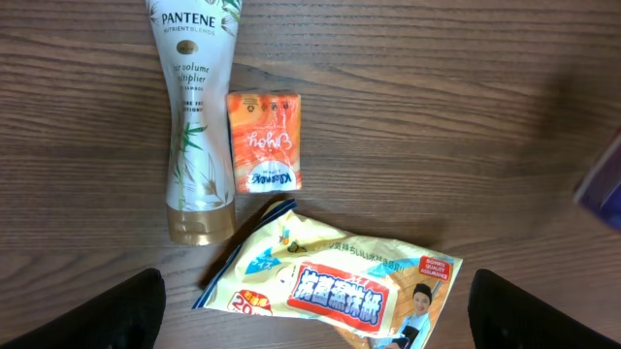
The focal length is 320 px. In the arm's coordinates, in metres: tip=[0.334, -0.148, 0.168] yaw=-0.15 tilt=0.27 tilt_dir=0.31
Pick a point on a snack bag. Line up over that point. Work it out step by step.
Snack bag: at (367, 284)
Going straight down, the gripper lands at: (262, 155)
Offset right in the image: about 0.085 m
Offset up in the image: about -0.120 m
Image right, in the arm's axes = (cos(yaw), sin(yaw)) = (cos(-0.15), sin(-0.15)) = (0.989, -0.149)
Image up, in the arm's axes = (-sin(yaw), cos(yaw)) = (0.149, 0.989)
Move = offset right * image right + offset up * image up = 0.085 * (0.989, -0.149) + (-0.120) * (0.149, 0.989) = (0.066, -0.131) m
Goal = tip + move = (0.334, -0.148) + (0.066, -0.131) = (0.400, -0.279) m
Distance to move = sqrt(0.066^2 + (-0.131)^2) = 0.147 m
Lined up before the move (within 0.02 m)? 0.147 >= 0.02, so no
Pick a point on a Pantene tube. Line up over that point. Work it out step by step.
Pantene tube: at (192, 23)
Going straight down, the gripper lands at: (262, 155)
Offset right in the image: about -0.038 m
Offset up in the image: about 0.085 m
Image right, in the arm's axes = (cos(yaw), sin(yaw)) = (cos(-0.15), sin(-0.15)) = (0.989, -0.149)
Image up, in the arm's axes = (-sin(yaw), cos(yaw)) = (0.149, 0.989)
Move = offset right * image right + offset up * image up = -0.038 * (0.989, -0.149) + 0.085 * (0.149, 0.989) = (-0.025, 0.090) m
Goal = tip + move = (0.334, -0.148) + (-0.025, 0.090) = (0.309, -0.058) m
Distance to move = sqrt((-0.025)^2 + 0.090^2) = 0.093 m
Lined up before the move (within 0.02 m)? 0.093 >= 0.02, so no
